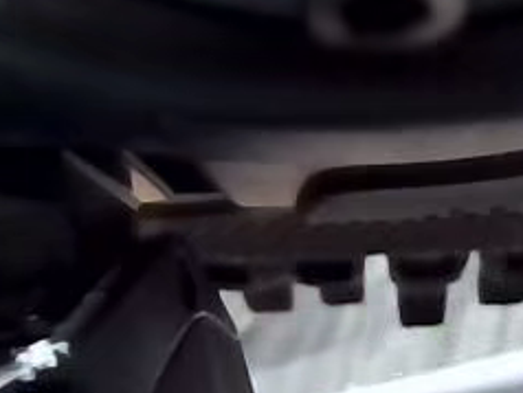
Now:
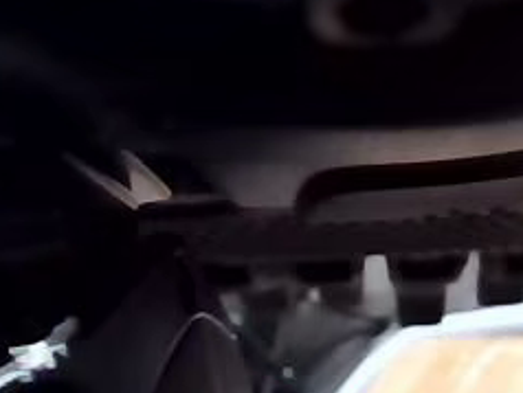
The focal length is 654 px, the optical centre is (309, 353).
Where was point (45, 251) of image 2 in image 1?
on the gripper
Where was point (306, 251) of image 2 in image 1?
on the gripper
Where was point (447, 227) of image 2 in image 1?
on the gripper
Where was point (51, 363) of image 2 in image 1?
on the gripper
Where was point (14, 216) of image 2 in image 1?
on the gripper
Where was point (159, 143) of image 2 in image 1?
on the gripper
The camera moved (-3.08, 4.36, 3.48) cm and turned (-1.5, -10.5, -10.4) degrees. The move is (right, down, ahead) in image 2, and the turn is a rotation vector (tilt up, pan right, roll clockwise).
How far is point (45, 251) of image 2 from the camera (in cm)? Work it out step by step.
Match in image 1: it moves with the camera, so can't triangulate
Depth by eye: about 5.8 cm
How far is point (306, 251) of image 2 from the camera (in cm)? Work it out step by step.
Match in image 1: it moves with the camera, so can't triangulate
Depth by eye: about 7.1 cm
